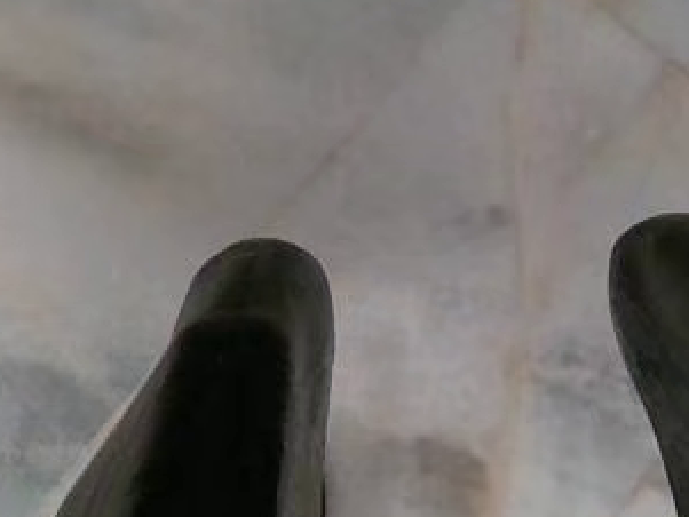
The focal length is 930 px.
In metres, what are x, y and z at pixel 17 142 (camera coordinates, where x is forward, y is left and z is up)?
(0.687, 0.242, 0.085)

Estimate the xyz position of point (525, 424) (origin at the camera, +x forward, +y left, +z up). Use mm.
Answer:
(663, -131, -120)

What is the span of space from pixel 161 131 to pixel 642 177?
358 millimetres

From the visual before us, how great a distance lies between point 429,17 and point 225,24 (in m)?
0.15

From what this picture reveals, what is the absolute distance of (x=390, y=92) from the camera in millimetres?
681

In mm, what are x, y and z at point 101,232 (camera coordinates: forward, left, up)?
(681, 177, 19)

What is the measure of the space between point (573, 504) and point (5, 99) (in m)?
0.51

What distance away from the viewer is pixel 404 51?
0.68 metres

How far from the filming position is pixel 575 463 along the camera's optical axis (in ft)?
2.16

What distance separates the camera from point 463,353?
0.67m

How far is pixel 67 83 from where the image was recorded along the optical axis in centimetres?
68.9

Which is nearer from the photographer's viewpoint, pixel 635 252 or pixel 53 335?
pixel 635 252

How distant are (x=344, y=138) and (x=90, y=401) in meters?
0.27

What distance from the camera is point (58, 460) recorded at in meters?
0.67

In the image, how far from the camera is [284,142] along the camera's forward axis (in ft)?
2.23

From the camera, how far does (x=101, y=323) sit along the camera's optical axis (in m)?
0.68

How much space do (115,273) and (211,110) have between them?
0.14 metres

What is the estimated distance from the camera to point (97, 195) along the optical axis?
682 mm

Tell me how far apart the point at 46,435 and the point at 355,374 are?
0.23m

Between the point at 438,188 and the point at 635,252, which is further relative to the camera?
the point at 438,188
